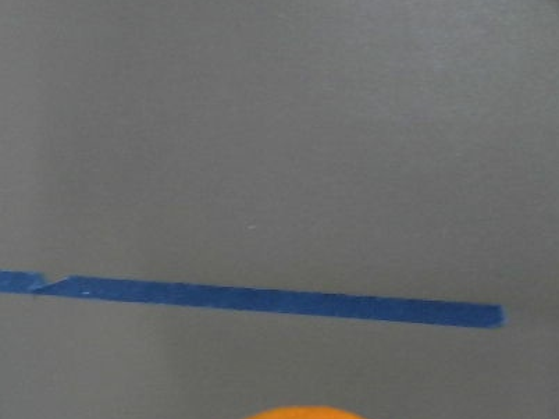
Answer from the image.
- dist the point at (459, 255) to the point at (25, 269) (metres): 0.19
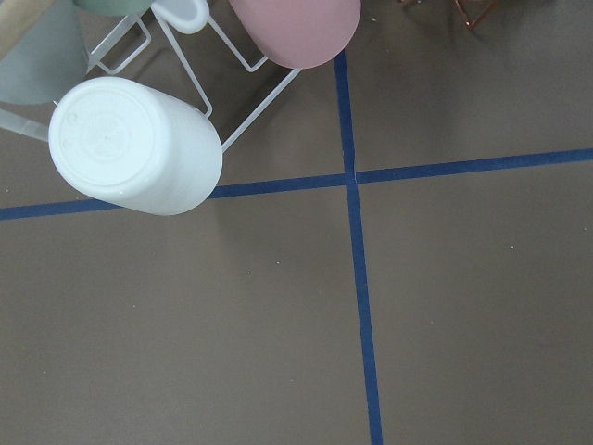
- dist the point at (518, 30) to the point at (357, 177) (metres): 0.18
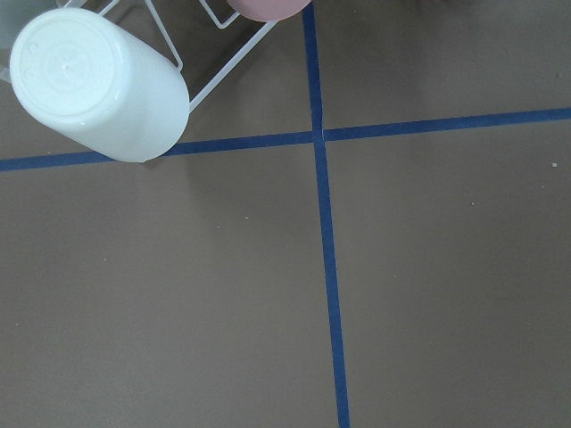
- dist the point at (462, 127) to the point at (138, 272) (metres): 0.30
